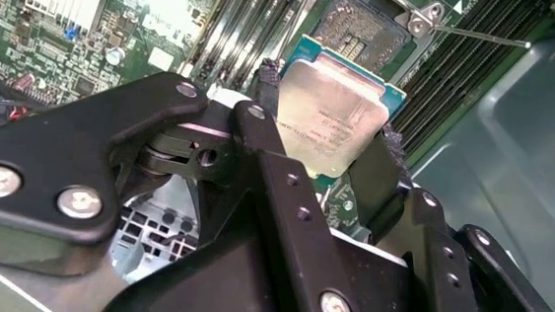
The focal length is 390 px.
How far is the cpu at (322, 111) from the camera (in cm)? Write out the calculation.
Physical size: about 4.2 cm
Edges: (279, 84), (370, 140)
Size in the image = sqrt((370 - 279)^2 + (140 - 84)^2) = 107 px
Distance from the camera = focal length * physical size / size in the image = 390 * 4.2 / 107 = 15.3 cm
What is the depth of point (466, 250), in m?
0.108
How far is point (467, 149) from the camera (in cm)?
24.4
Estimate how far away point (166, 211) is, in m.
0.334
